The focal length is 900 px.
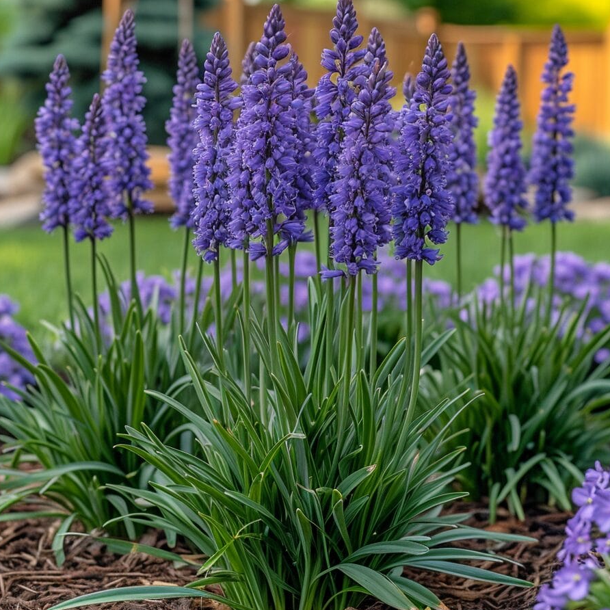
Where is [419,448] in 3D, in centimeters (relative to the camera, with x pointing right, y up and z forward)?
(44, -55, 350)

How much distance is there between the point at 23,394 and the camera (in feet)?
11.2

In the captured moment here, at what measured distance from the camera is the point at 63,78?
3236mm

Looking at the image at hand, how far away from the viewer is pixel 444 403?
2565 mm

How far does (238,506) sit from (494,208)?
196 centimetres

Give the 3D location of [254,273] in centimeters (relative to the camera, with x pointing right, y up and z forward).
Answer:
(-35, 22, 627)

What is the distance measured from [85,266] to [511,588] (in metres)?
5.83

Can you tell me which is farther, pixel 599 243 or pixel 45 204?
pixel 599 243

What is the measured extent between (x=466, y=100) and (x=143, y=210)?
1.38 metres

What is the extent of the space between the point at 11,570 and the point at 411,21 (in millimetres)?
22808

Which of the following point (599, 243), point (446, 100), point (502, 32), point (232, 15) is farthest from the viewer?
point (502, 32)

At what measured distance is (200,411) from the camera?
321 cm

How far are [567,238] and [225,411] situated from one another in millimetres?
8215

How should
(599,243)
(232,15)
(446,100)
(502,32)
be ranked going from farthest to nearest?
(502,32) > (232,15) > (599,243) > (446,100)

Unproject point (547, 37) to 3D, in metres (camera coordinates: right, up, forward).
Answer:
(6.13, 6.75, 22.77)

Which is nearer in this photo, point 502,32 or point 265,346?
point 265,346

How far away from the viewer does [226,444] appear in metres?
2.59

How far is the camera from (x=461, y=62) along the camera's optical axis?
3.54 metres

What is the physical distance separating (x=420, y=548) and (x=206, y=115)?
4.30ft

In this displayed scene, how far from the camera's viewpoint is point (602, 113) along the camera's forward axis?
23.1m

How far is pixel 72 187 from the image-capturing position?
10.7ft

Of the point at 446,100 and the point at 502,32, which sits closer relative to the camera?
the point at 446,100

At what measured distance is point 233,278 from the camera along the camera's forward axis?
3163 mm
